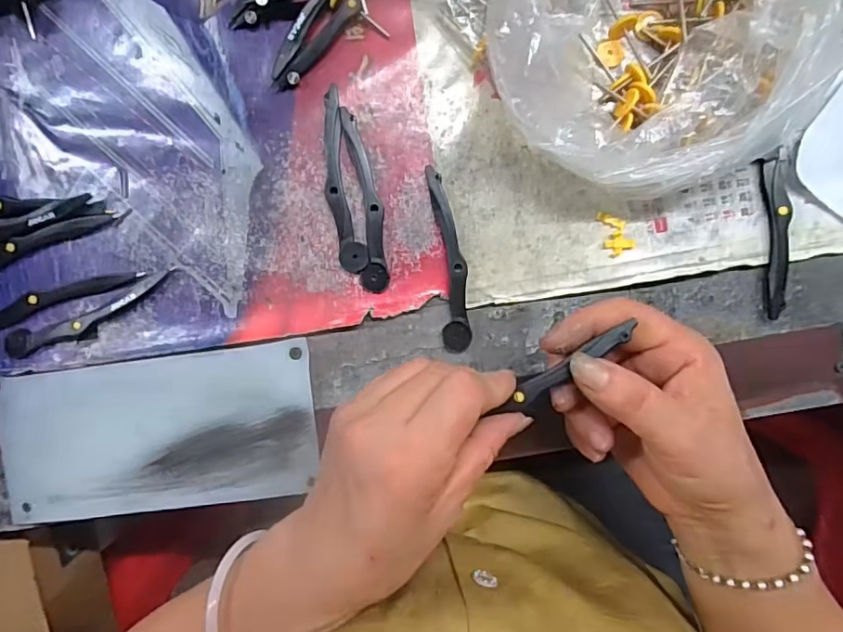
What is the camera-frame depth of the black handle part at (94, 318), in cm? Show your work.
Opposite edges: (4, 341), (175, 271)
True size across the line of sight: about 11.5 cm
Apparent size = sqrt((175 - 4)^2 + (341 - 271)^2) = 185 px
Focal length: about 530 px
Depth = focal length * true size / apparent size = 530 * 11.5 / 185 = 32.9 cm
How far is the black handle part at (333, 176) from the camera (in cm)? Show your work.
Opposite edges: (325, 92), (359, 273)
True size across the line of sight: about 11.3 cm
Apparent size = sqrt((359 - 325)^2 + (273 - 92)^2) = 184 px
Depth = focal length * true size / apparent size = 530 * 11.3 / 184 = 32.5 cm
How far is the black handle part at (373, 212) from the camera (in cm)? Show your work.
Opposite edges: (353, 114), (375, 293)
True size across the line of sight: about 11.1 cm
Apparent size = sqrt((375 - 353)^2 + (293 - 114)^2) = 180 px
Depth = focal length * true size / apparent size = 530 * 11.1 / 180 = 32.7 cm
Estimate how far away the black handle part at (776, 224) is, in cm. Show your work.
Opposite edges: (774, 154), (779, 316)
True size across the line of sight: about 9.7 cm
Apparent size = sqrt((779 - 774)^2 + (316 - 154)^2) = 162 px
Depth = focal length * true size / apparent size = 530 * 9.7 / 162 = 31.7 cm
